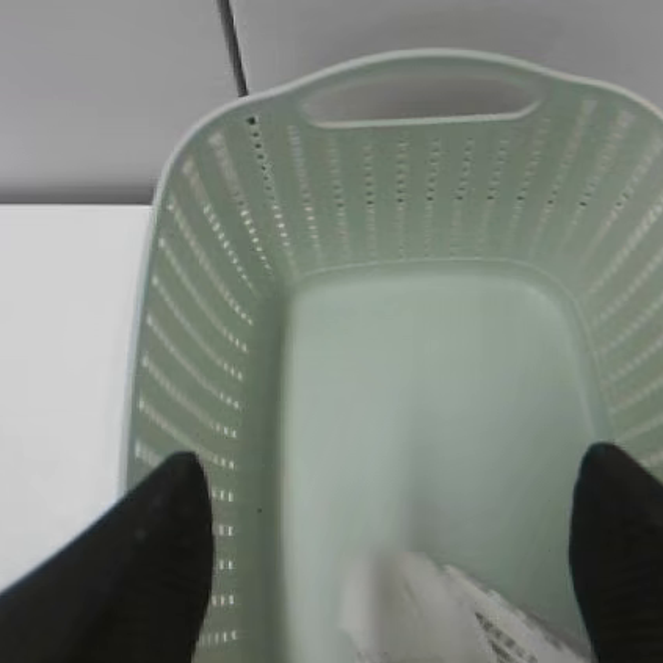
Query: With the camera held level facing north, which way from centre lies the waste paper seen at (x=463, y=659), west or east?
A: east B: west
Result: A: east
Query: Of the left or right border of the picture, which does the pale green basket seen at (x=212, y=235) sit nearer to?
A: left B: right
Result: A: left
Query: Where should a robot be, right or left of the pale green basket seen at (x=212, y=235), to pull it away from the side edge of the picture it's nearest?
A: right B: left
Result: A: right
